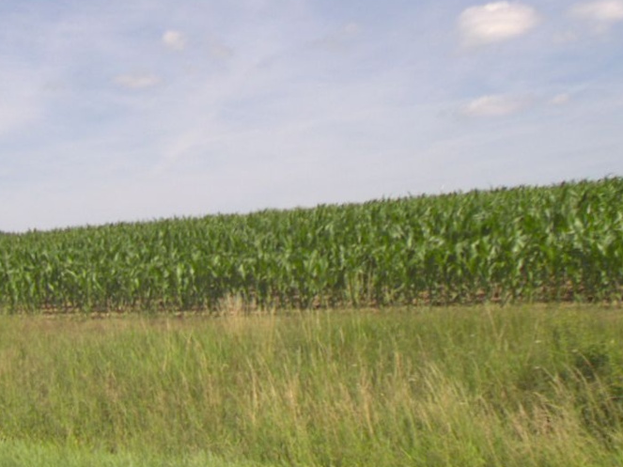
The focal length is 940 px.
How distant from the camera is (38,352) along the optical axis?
11.8m

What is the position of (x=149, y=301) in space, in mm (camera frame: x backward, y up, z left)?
(-14096, -991, 2440)

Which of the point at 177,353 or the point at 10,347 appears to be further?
the point at 10,347

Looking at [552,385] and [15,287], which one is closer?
[552,385]

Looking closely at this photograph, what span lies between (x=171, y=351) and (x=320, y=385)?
217cm

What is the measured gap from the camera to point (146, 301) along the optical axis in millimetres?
14190

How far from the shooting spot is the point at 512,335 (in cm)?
991

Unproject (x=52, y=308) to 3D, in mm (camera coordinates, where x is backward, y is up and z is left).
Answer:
(-15869, -1266, 4491)

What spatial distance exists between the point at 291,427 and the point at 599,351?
265 centimetres

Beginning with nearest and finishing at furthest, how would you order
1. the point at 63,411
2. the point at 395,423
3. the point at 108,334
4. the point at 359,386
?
the point at 395,423
the point at 359,386
the point at 63,411
the point at 108,334

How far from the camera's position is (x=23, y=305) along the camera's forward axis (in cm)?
1527

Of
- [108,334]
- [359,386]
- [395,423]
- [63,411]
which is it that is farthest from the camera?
[108,334]

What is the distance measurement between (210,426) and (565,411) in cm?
327

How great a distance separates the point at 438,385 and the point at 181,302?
6.23m

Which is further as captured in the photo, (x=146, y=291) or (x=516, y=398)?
(x=146, y=291)

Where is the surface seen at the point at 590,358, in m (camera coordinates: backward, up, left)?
(-8.84, -1.07, -2.35)

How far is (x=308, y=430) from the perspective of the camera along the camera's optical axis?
8.42m

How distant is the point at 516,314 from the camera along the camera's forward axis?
33.2 ft

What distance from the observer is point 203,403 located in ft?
32.6

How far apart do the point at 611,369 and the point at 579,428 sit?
1.23 meters

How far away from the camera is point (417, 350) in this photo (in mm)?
10044

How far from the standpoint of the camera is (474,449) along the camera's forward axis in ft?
25.3

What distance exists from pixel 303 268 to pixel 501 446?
17.4 ft
